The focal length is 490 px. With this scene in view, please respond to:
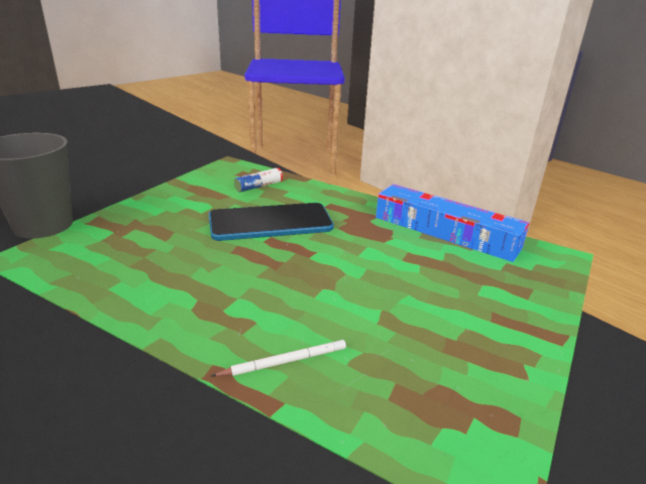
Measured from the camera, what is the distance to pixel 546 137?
170.8 cm

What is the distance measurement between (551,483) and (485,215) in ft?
1.07

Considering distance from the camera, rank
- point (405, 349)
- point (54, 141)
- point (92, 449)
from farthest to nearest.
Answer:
point (54, 141)
point (405, 349)
point (92, 449)

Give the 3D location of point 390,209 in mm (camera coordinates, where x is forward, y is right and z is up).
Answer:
(626, 86, 42)

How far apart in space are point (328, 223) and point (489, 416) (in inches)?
12.20

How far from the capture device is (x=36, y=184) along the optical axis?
529 mm

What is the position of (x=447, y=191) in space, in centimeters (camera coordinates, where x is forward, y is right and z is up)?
(196.8, 50.0, 20.5)

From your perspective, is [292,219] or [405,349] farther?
[292,219]

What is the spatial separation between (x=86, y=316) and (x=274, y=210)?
0.866 feet

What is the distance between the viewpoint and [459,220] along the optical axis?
22.72 inches

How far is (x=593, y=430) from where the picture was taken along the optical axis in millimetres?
361

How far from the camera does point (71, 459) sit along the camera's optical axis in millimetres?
323

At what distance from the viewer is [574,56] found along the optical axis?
1605 mm

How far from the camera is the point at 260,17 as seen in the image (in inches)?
93.02

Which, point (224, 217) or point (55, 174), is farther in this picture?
point (224, 217)

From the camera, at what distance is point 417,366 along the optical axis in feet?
1.34

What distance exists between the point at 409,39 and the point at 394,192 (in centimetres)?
146.1

